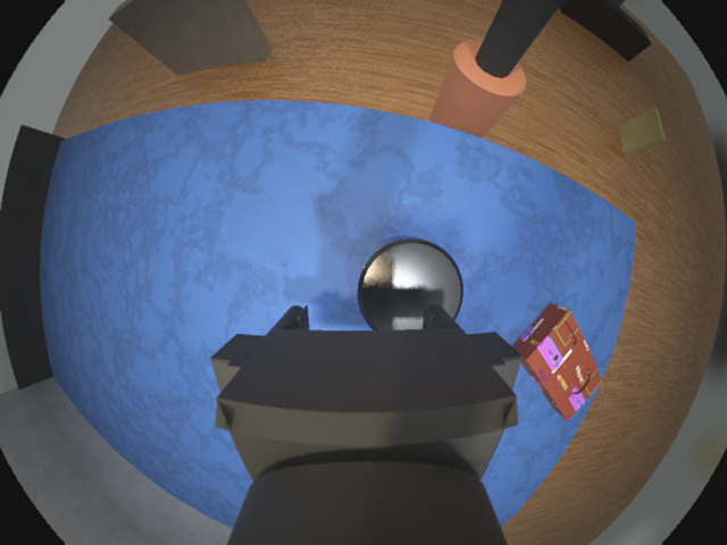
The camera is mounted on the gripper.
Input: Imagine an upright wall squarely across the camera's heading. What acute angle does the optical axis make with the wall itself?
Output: about 5 deg
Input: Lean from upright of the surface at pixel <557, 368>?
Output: about 90 deg
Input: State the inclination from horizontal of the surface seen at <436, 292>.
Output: about 0 deg
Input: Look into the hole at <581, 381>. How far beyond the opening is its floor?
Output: about 0.2 inches
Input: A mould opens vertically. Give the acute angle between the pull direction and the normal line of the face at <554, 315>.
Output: about 89 deg
